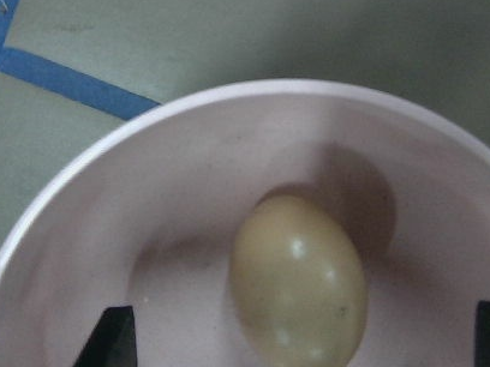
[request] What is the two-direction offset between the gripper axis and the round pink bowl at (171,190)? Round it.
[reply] 4 cm to the left; 3 cm up
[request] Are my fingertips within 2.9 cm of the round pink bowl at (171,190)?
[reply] No
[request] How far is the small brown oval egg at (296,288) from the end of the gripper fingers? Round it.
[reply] Approx. 1 cm
